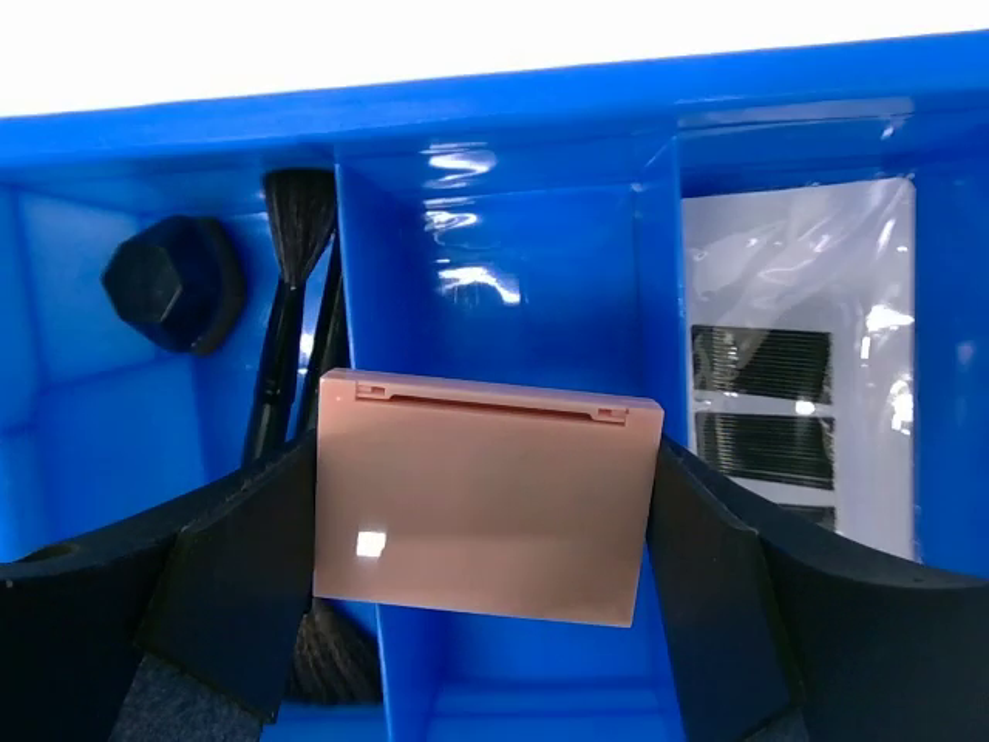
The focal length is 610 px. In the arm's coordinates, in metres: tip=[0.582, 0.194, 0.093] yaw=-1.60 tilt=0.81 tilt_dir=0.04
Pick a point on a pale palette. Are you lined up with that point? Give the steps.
Pale palette: pixel (486, 503)
Where the gripper would land if it went straight down: (484, 444)
Gap right in the image ≈ 0.003 m
Gap up in the image ≈ -0.010 m
Image right, in the arm's axes = (cos(yaw), sin(yaw)) = (cos(-1.60), sin(-1.60)) = (-0.029, -1.000)
Image up, in the arm's axes = (-sin(yaw), cos(yaw)) = (1.000, -0.029)
Move = gap right × image right + gap up × image up = 0.003 × (-0.029, -1.000) + (-0.010) × (1.000, -0.029) = (-0.010, -0.003) m
Target = tip + move = (0.582, 0.194) + (-0.010, -0.003) = (0.572, 0.191) m
Length of the move = √((-0.010)² + (-0.003)²) = 0.010 m
Lined up (within 0.02 m)? 0.010 < 0.02, so yes
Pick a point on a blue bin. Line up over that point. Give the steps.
Blue bin: pixel (510, 108)
Where the gripper would land if it went straight down: (484, 444)
Gap right in the image ≈ 0.008 m
Gap up in the image ≈ 0.073 m
Image right, in the arm's axes = (cos(yaw), sin(yaw)) = (cos(-1.60), sin(-1.60)) = (-0.029, -1.000)
Image up, in the arm's axes = (-sin(yaw), cos(yaw)) = (1.000, -0.029)
Move = gap right × image right + gap up × image up = 0.008 × (-0.029, -1.000) + 0.073 × (1.000, -0.029) = (0.073, -0.010) m
Target = tip + move = (0.582, 0.194) + (0.073, -0.010) = (0.655, 0.184) m
Length of the move = √(0.073² + (-0.010)²) = 0.074 m
Lined up before the move (within 0.02 m)? 0.074 ≥ 0.02, so no
